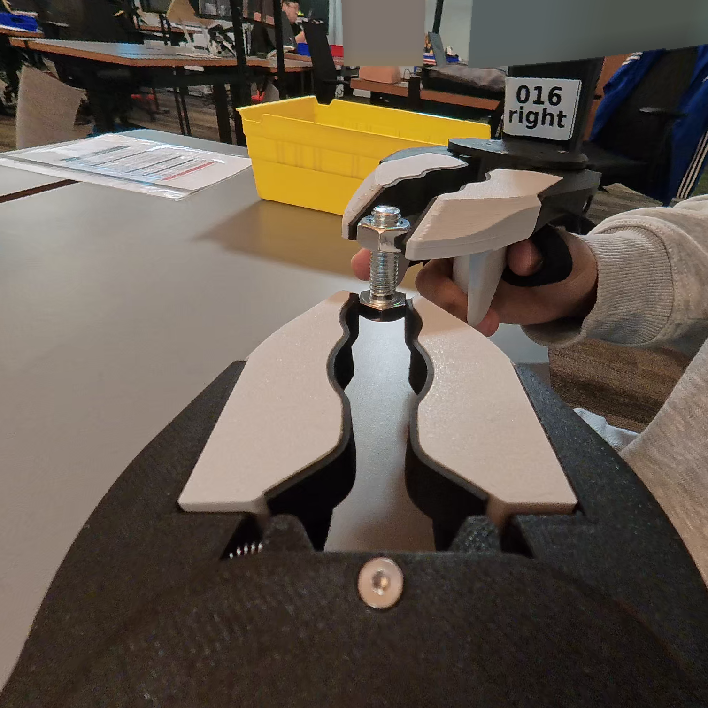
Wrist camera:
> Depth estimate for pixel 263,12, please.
Close to 1158 millimeters.
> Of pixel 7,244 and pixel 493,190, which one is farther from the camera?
Pixel 7,244 is further away.
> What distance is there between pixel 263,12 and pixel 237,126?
The distance is about 2187 millimeters.
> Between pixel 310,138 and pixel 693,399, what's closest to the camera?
That would be pixel 693,399.
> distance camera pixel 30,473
That's 202 millimeters.
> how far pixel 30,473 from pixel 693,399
Straight line: 331 millimeters.
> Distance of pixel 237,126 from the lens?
3086 millimeters.
